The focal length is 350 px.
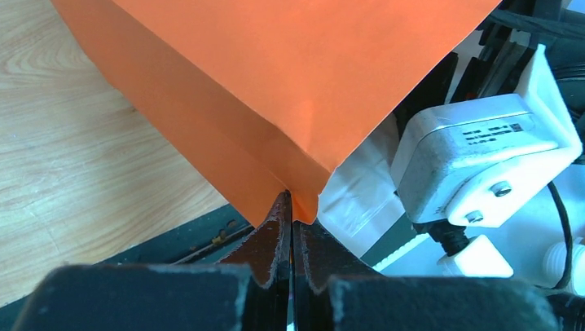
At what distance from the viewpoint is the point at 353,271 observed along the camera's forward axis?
0.074m

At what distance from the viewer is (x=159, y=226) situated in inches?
12.80

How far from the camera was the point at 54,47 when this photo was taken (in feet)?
0.904

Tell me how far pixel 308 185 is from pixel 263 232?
0.019 m

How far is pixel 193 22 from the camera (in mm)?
116

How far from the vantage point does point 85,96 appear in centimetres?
28.8

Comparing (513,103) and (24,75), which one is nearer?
(513,103)

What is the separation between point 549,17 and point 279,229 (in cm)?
14.9

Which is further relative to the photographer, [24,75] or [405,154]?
[24,75]

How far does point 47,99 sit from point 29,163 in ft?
0.170

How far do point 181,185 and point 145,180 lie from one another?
0.032m

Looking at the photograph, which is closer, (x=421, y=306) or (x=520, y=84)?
(x=421, y=306)

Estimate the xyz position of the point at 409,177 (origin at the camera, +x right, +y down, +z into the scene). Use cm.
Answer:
(4.1, 0.4, 12.4)

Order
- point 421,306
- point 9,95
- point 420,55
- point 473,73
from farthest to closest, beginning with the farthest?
1. point 9,95
2. point 473,73
3. point 420,55
4. point 421,306

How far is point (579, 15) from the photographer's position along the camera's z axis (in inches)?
6.16

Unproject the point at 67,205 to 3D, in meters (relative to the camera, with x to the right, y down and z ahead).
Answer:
(-0.185, 0.033, 0.289)

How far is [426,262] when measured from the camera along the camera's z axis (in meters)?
0.499

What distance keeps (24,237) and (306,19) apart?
0.960 feet

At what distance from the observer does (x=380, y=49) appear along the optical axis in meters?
0.100

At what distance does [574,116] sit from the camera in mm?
159

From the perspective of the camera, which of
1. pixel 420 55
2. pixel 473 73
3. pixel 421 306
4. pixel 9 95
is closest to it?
pixel 421 306

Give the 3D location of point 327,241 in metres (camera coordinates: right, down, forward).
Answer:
(0.009, 0.020, 0.092)

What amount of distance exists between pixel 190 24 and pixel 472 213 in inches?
4.57
